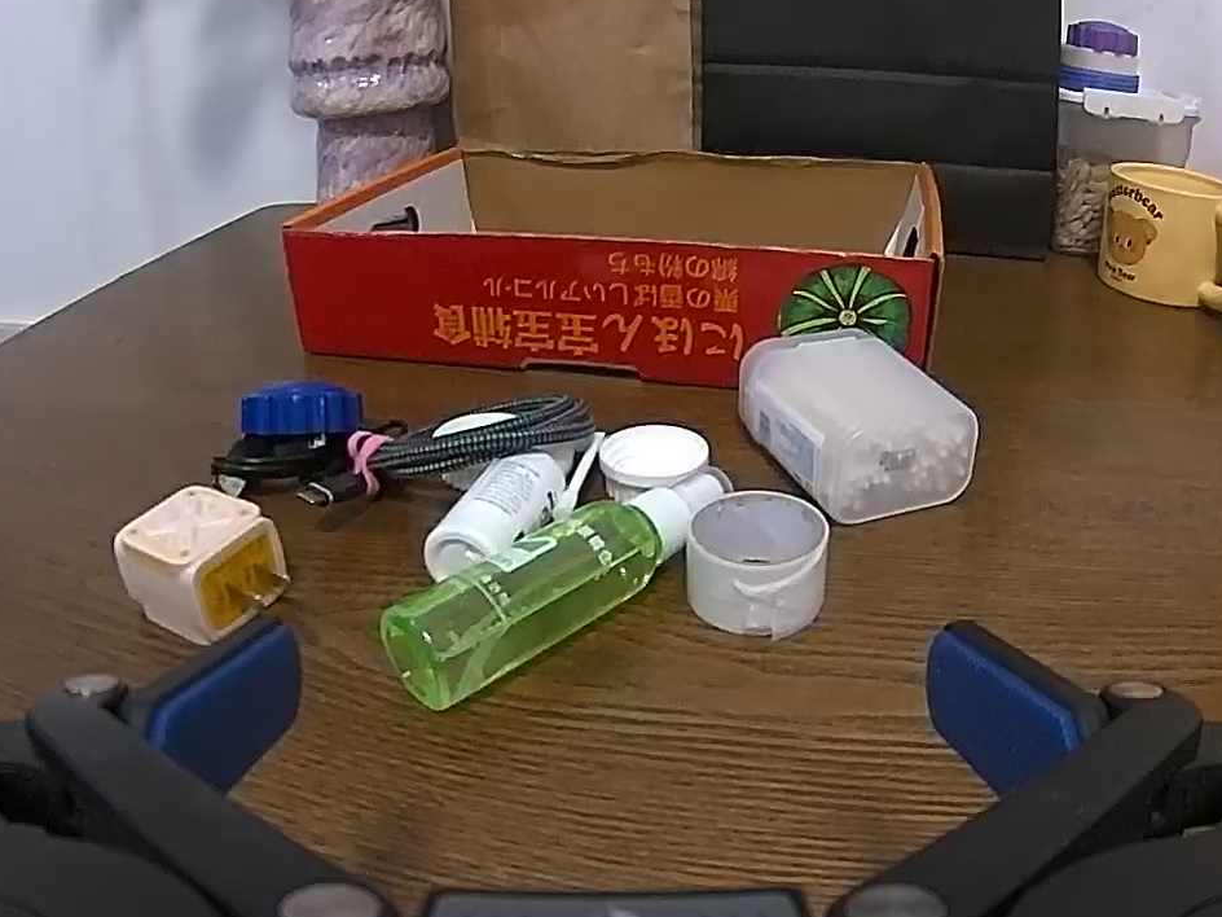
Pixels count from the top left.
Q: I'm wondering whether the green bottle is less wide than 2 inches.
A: Yes.
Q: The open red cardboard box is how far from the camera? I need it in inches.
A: 18 inches, roughly.
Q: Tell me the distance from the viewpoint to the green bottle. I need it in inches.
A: Estimated at 10 inches.
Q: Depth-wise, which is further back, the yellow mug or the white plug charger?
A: The yellow mug is farther.
